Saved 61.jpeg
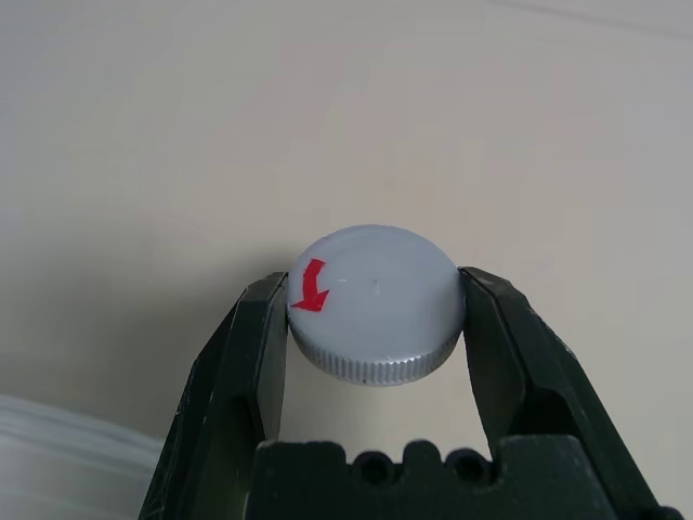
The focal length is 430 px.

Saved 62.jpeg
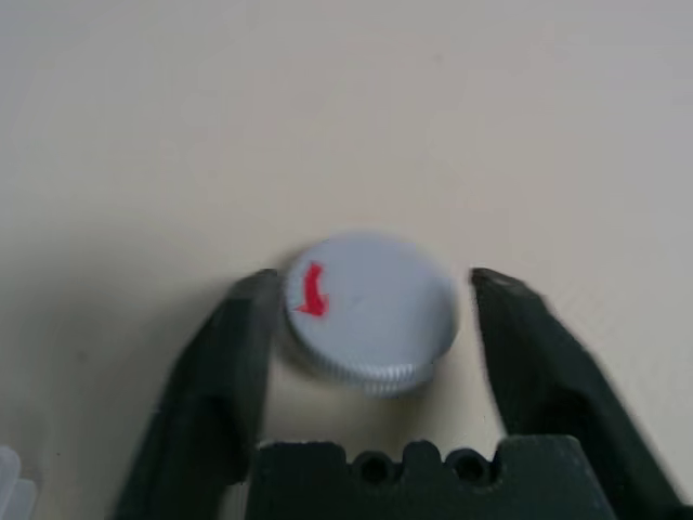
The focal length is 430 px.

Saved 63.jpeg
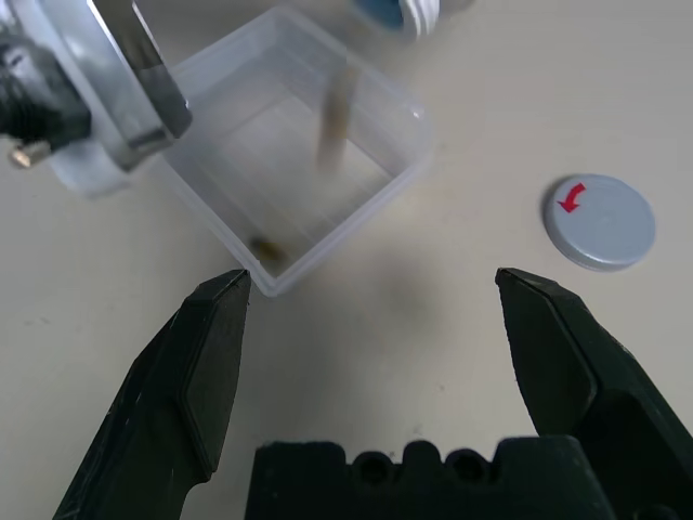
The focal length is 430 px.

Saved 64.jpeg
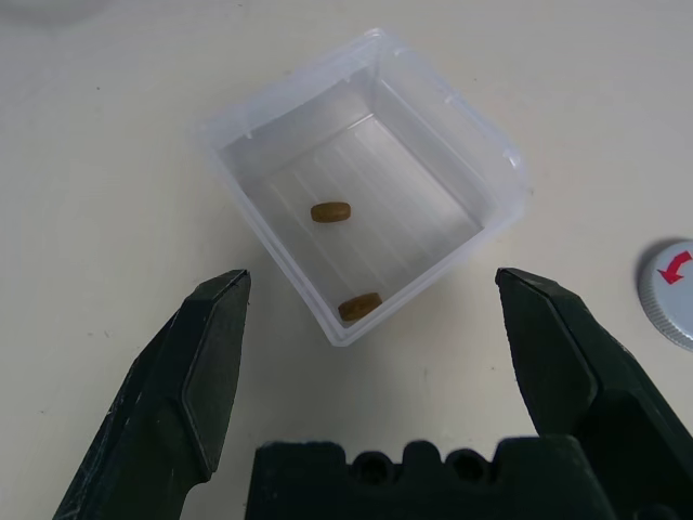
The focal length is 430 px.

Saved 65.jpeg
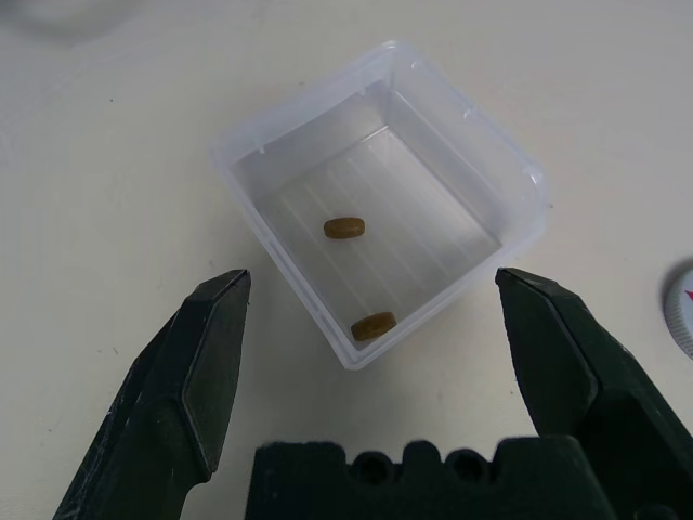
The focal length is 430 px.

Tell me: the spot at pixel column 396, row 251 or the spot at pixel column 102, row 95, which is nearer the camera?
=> the spot at pixel column 396, row 251
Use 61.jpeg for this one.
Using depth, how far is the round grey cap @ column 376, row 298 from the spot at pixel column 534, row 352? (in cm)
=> approximately 4.2 centimetres
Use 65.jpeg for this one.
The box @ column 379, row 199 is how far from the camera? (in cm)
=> approximately 18.4 centimetres
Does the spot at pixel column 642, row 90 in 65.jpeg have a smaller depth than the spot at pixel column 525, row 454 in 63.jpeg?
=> no
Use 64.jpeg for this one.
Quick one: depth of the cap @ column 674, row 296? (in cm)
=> approximately 15.3 centimetres
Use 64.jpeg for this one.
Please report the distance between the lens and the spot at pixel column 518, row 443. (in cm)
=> approximately 6.2 centimetres
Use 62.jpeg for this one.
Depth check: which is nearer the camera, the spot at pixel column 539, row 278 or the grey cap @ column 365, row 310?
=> the grey cap @ column 365, row 310
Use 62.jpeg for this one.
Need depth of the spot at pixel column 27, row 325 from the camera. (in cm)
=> approximately 13.6 centimetres
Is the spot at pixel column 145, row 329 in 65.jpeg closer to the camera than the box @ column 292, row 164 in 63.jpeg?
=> yes
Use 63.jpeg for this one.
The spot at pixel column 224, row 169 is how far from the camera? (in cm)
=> approximately 19.9 centimetres
